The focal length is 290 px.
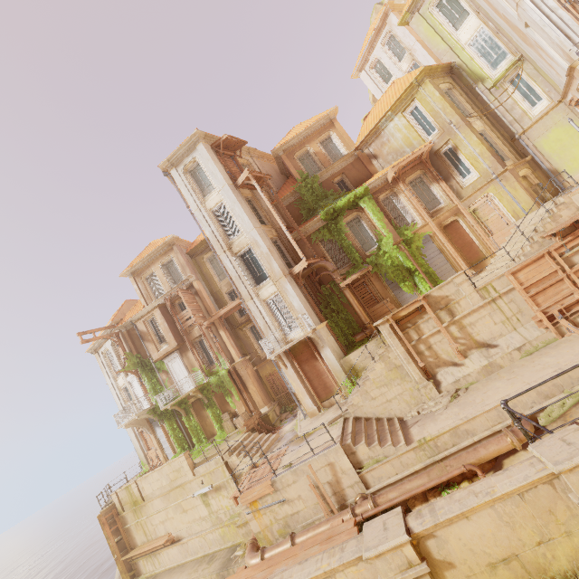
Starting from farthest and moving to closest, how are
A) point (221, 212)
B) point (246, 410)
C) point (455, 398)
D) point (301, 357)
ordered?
point (246, 410), point (221, 212), point (301, 357), point (455, 398)

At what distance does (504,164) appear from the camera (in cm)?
1783

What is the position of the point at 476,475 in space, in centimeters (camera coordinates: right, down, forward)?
(673, 669, 1042)

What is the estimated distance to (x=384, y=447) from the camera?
464 inches

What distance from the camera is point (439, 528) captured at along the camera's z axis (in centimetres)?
343

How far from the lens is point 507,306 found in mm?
13664

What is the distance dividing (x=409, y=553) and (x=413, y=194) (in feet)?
68.5

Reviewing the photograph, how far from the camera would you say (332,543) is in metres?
4.41

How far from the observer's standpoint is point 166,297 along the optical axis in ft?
83.6

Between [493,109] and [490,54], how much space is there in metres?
4.22

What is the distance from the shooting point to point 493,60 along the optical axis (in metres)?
19.0

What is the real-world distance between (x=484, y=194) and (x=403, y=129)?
7317 millimetres

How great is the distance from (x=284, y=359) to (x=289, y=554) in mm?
13699

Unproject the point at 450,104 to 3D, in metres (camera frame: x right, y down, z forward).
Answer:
(10.33, -11.90, 18.62)

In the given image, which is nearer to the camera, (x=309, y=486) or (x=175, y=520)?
(x=309, y=486)

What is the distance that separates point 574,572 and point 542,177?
22.4 meters

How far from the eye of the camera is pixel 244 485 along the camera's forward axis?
13859 millimetres

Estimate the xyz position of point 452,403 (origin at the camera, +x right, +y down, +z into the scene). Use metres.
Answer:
(7.28, 5.06, 12.91)

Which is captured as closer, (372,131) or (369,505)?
(369,505)

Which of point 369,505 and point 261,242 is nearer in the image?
point 369,505

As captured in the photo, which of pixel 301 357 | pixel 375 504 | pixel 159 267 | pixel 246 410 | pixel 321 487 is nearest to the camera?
pixel 375 504

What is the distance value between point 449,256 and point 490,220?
11.0 feet

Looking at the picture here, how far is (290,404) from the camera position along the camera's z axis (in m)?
23.8
